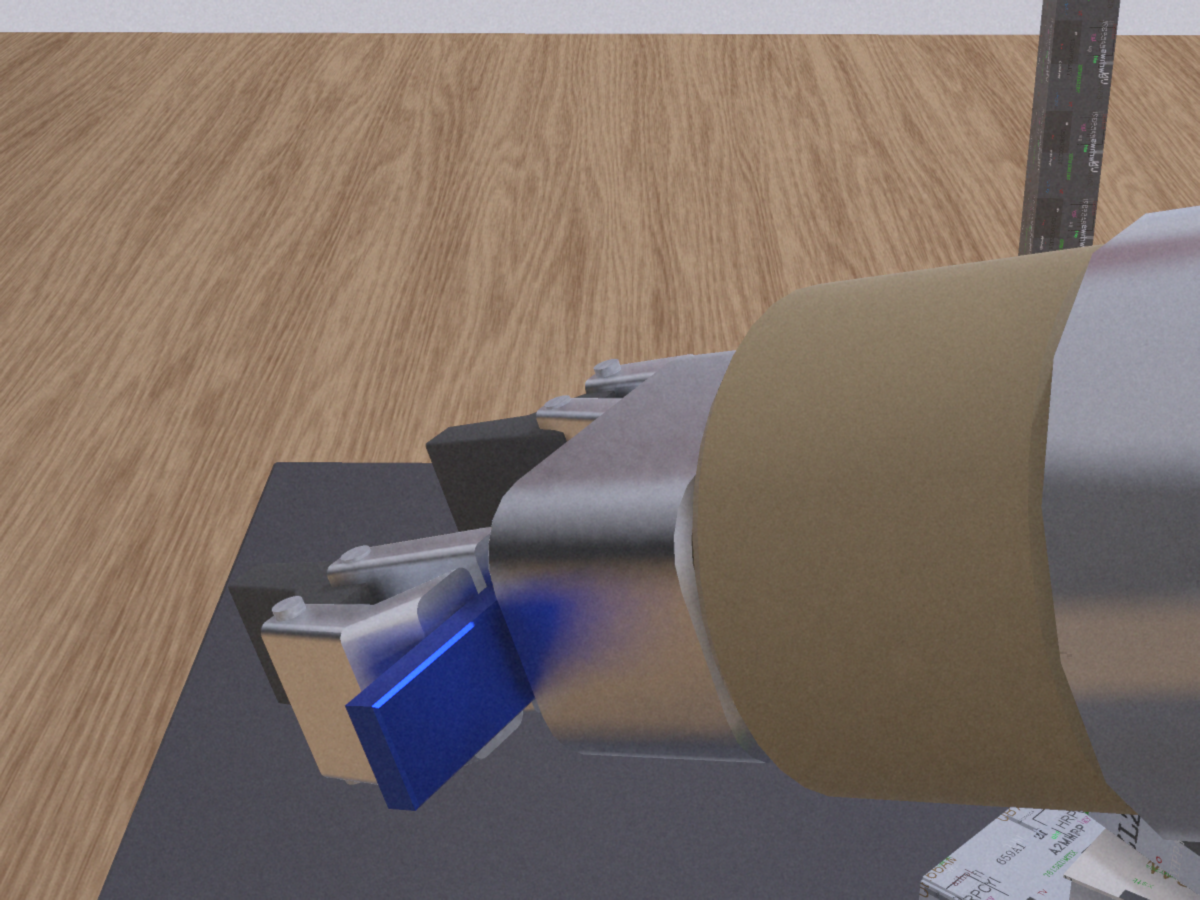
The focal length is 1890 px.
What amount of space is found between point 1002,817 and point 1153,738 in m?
0.398

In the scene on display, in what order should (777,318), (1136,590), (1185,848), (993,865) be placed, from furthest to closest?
(993,865) → (1185,848) → (777,318) → (1136,590)

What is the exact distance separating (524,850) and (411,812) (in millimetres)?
43

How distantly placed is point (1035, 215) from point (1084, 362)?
4.953ft

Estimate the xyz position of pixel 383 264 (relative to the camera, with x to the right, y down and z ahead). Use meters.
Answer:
(-0.351, -0.301, 3.070)

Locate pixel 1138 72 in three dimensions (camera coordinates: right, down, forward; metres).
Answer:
(1.207, -0.846, 4.246)

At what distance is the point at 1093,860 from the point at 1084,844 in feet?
0.304

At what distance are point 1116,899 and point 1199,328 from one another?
1.009 feet

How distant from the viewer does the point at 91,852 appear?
1659 millimetres

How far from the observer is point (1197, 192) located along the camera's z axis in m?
3.423

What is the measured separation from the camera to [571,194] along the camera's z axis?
341.5 centimetres

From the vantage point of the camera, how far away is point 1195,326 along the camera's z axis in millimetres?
196

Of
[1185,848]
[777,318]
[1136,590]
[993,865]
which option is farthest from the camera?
[993,865]

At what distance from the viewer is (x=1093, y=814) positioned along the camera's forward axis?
496 millimetres

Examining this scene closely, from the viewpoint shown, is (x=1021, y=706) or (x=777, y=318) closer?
(x=1021, y=706)

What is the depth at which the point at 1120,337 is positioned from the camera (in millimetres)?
201

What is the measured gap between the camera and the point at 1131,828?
485mm

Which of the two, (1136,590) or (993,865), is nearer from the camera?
(1136,590)

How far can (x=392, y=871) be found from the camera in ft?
1.929

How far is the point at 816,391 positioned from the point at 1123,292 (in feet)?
0.127

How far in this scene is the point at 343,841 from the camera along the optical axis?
60.2cm

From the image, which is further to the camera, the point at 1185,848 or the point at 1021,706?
the point at 1185,848

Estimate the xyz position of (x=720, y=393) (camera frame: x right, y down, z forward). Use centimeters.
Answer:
(1.5, -0.7, 23.6)
